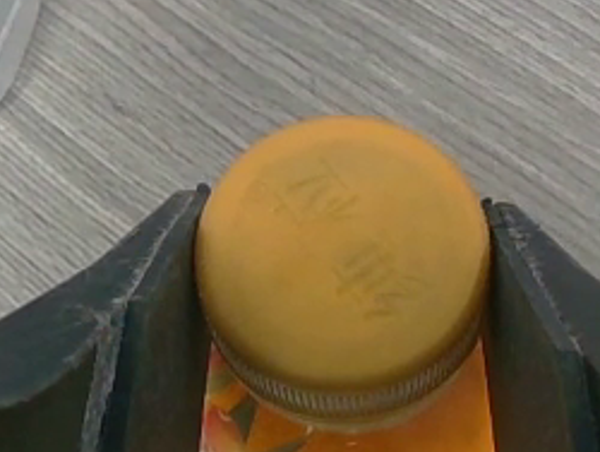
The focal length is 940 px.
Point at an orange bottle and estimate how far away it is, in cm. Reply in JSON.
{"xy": [342, 246], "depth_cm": 12.0}
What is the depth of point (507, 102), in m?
0.252
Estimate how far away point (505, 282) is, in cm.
12.1
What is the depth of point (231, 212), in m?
0.124
